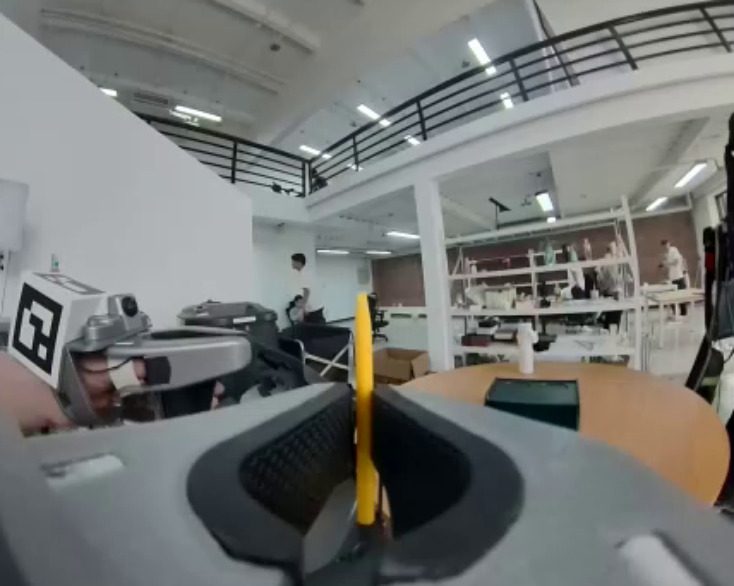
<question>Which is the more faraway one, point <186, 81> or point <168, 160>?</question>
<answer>point <186, 81></answer>
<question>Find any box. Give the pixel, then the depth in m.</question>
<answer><534, 401>, 0.58m</answer>
